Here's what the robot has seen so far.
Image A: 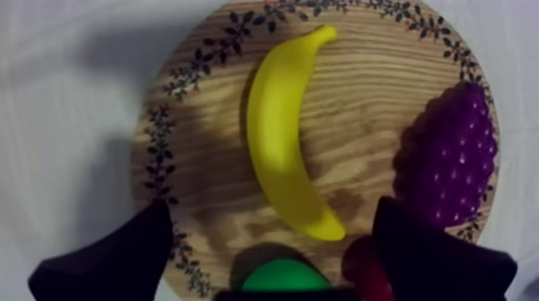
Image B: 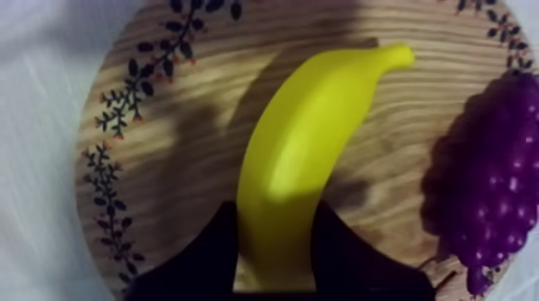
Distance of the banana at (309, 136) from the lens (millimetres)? 111
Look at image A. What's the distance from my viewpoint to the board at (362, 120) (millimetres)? 236
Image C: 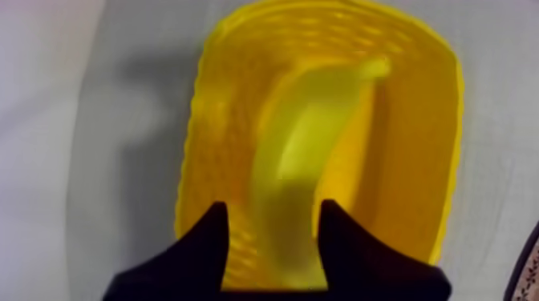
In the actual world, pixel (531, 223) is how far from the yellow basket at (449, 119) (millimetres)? 239
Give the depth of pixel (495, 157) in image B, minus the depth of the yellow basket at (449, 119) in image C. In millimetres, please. -61
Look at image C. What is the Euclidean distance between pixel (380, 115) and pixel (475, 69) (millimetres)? 145
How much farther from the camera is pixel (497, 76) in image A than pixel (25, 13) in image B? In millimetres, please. 124
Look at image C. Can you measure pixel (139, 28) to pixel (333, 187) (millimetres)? 290
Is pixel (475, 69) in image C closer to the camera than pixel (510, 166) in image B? nope
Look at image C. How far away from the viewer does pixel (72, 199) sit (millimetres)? 341
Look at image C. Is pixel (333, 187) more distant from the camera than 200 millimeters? yep
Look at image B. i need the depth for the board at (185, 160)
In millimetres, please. 153
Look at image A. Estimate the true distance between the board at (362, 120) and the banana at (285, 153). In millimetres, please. 81
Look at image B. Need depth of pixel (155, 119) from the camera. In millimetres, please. 142
